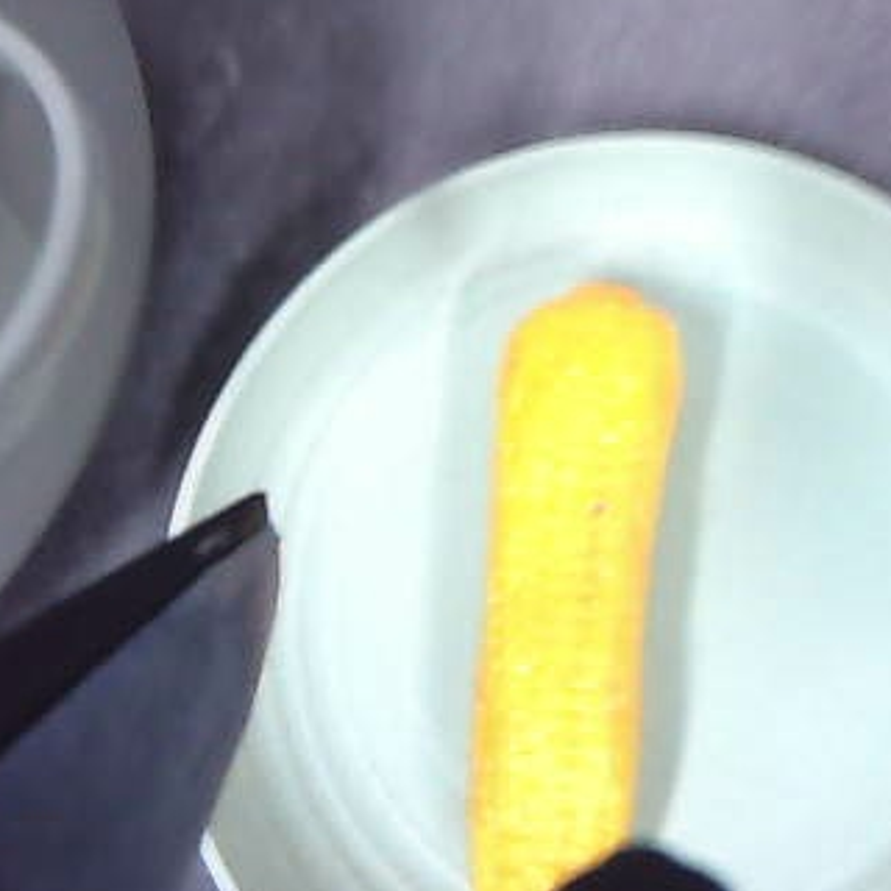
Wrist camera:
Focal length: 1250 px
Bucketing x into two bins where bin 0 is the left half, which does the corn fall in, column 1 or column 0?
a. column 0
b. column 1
b
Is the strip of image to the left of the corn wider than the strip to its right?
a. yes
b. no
a
